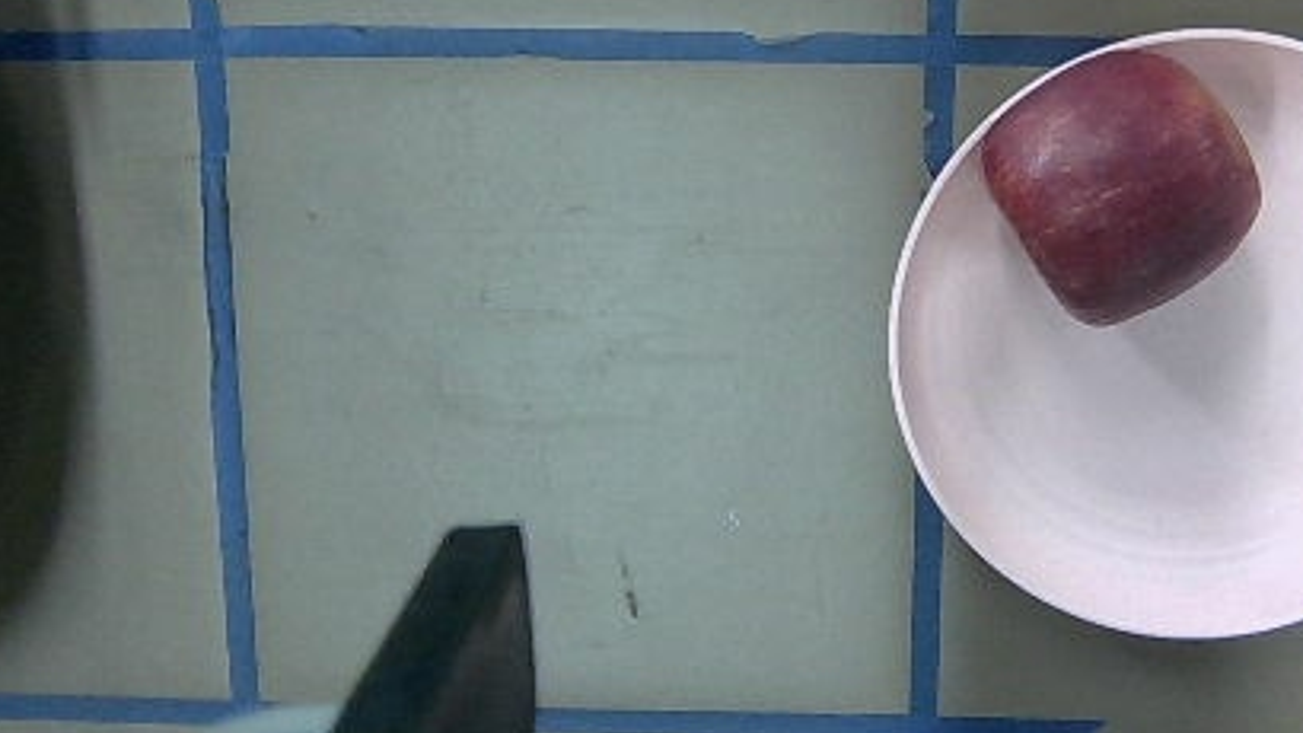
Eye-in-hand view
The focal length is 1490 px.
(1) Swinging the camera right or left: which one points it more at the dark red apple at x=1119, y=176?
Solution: Right.
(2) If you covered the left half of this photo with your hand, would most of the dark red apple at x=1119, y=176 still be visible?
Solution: Yes.
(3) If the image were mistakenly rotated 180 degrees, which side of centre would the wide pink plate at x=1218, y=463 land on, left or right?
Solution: Left.
